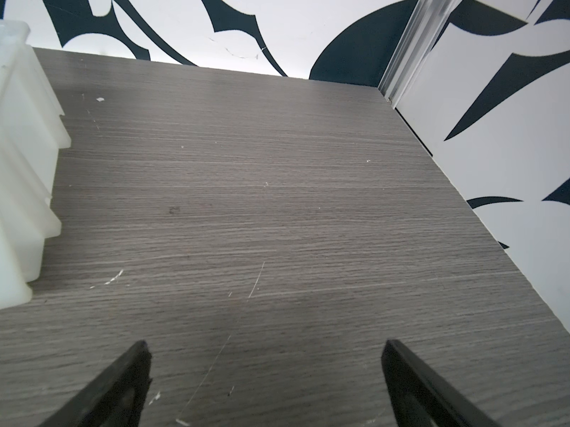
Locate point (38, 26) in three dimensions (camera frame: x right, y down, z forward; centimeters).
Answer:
(-33.0, -23.5, 30.0)

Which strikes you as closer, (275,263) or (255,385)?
(255,385)

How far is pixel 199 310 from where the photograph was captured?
0.149 meters

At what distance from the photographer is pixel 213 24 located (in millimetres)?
342

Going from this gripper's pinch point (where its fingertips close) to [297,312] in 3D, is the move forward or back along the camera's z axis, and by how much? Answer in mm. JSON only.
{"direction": "forward", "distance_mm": 69}

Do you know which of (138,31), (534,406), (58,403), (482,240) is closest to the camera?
(58,403)

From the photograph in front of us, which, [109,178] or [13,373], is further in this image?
[109,178]

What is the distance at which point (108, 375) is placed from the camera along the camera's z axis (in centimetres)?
7.1

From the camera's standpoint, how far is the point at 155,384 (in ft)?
0.398

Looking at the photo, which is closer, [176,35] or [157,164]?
[157,164]

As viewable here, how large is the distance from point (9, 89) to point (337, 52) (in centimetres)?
41.4

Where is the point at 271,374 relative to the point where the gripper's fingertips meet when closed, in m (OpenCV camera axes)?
(-0.001, 0.036, 0.044)

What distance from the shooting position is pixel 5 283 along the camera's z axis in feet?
0.366

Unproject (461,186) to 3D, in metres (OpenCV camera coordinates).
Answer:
(0.255, -0.036, 0.366)

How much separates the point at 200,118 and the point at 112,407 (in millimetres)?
267

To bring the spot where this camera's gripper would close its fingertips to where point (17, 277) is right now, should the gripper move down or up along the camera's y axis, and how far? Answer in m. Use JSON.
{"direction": "up", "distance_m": 0.020}

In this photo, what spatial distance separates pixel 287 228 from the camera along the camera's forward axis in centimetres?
20.5

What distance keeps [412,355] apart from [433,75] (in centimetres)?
44.3

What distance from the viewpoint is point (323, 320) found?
16.4 cm

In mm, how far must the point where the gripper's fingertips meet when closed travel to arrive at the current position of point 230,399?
57

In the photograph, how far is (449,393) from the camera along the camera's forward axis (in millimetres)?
68

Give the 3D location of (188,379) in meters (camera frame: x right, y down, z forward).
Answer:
(-0.052, 0.085, 0.126)

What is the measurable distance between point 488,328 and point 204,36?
455mm

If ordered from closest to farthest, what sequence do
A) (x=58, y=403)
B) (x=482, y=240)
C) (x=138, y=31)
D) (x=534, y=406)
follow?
(x=58, y=403), (x=534, y=406), (x=482, y=240), (x=138, y=31)

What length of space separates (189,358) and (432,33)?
50.9cm

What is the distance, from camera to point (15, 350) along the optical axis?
0.115 metres

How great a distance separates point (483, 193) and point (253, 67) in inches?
14.92
